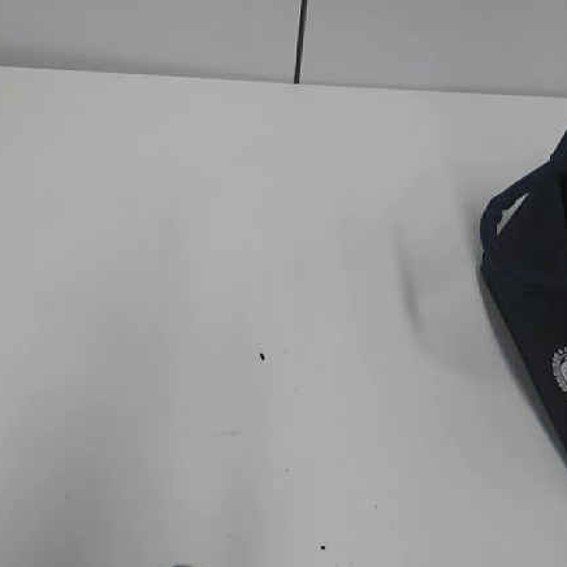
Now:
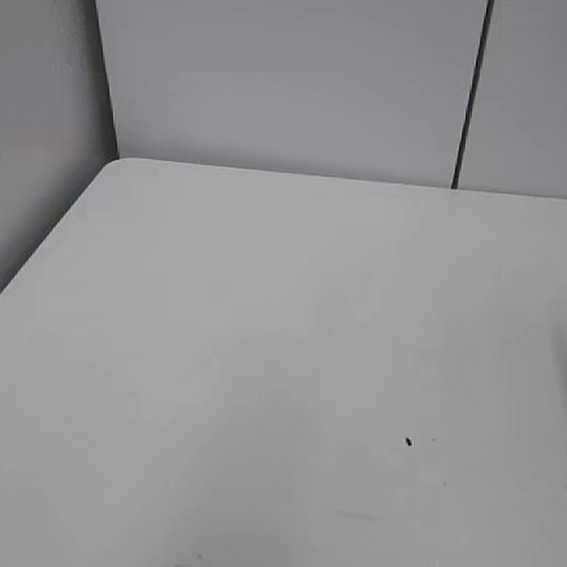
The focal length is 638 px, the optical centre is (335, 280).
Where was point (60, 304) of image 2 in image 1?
out of view
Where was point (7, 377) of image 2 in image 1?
out of view
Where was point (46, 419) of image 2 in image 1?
out of view
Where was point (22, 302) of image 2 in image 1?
out of view
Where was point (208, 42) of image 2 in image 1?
out of view
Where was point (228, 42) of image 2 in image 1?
out of view
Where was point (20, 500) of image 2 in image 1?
out of view
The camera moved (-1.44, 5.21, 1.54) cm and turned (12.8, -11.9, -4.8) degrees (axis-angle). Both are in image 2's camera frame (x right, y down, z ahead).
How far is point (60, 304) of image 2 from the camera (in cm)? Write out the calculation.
Same point in image 1: out of view, so can't triangulate
Depth ≈ 57.3 cm
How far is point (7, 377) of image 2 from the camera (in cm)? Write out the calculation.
Same point in image 1: out of view, so can't triangulate
Depth ≈ 51.5 cm
